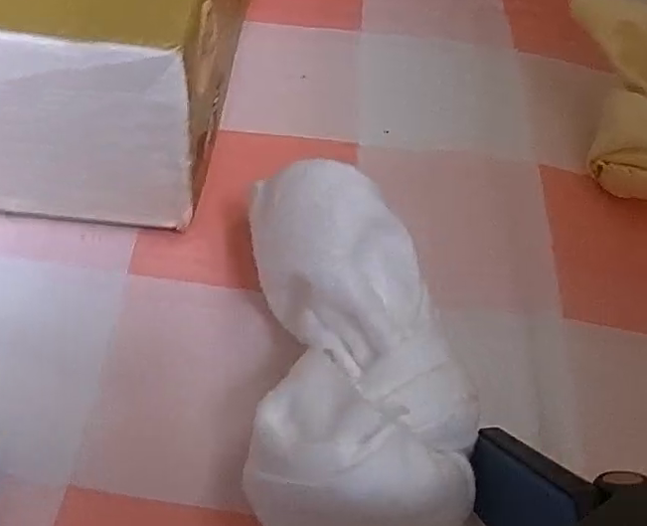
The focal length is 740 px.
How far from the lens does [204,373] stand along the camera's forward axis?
16.5 cm

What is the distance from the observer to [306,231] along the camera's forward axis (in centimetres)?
14.8

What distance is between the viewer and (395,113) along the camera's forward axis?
0.23 metres

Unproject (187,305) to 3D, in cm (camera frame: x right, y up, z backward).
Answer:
(-3.3, -1.0, -17.6)

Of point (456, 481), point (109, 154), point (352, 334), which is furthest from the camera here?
point (109, 154)

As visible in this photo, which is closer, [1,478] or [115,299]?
[1,478]

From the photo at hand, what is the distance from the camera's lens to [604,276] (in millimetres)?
195

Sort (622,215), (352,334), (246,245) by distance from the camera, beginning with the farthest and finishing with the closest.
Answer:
1. (622,215)
2. (246,245)
3. (352,334)

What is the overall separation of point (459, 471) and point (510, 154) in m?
0.12

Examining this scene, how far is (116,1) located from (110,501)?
0.355 feet

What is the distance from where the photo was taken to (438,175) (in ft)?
0.69

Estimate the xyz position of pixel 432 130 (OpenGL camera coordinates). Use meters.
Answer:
(0.034, 0.040, -0.222)

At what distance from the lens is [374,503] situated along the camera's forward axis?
120 millimetres

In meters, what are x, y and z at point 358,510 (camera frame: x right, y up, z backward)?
(0.006, -0.042, -0.121)

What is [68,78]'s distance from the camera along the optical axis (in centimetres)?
15.0

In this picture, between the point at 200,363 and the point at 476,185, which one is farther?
the point at 476,185

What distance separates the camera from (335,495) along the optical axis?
120 millimetres

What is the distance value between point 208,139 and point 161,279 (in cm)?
4.1

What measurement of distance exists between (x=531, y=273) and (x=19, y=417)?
13.3 centimetres

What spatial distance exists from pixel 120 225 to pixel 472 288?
0.304 ft

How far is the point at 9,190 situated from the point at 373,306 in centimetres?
10.0

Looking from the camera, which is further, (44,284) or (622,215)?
(622,215)

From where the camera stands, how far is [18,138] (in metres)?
0.16
